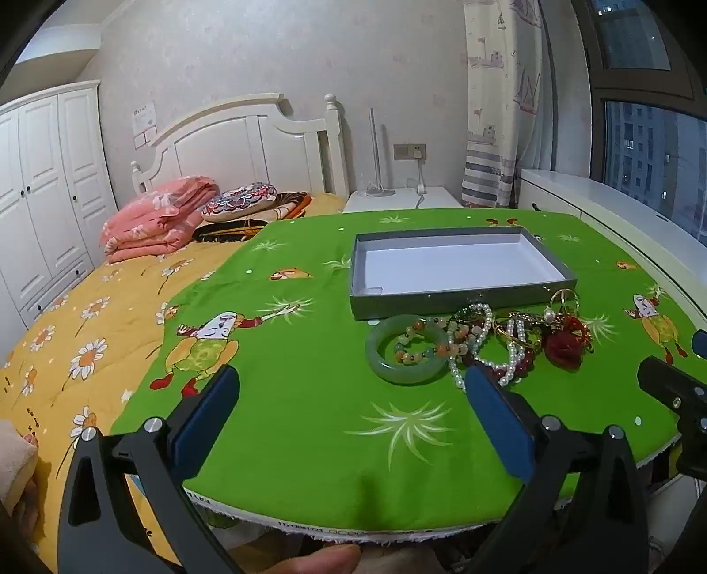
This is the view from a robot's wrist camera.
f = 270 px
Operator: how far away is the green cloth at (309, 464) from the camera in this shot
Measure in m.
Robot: 0.172 meters
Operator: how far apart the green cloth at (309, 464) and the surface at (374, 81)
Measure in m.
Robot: 1.545 meters
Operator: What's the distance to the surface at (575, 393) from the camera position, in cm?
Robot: 17.4 centimeters
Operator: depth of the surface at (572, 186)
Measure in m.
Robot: 0.583 meters
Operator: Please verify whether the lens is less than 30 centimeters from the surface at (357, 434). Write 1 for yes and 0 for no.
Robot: 1
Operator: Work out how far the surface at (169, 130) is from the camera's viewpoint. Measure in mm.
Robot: 1237 millimeters
